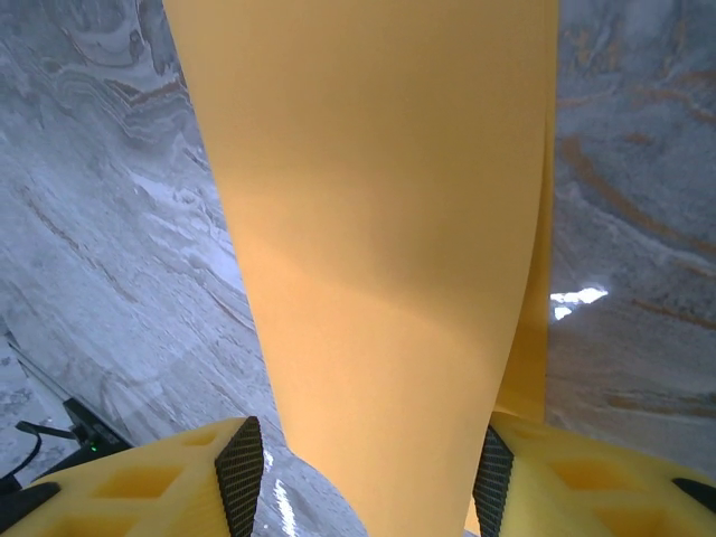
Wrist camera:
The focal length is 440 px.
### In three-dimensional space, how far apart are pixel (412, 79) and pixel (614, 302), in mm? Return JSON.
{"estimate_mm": 54}

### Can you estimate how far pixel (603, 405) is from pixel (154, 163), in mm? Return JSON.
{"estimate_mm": 149}

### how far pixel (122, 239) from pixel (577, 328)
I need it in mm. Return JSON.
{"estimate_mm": 189}

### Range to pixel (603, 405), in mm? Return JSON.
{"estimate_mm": 85}

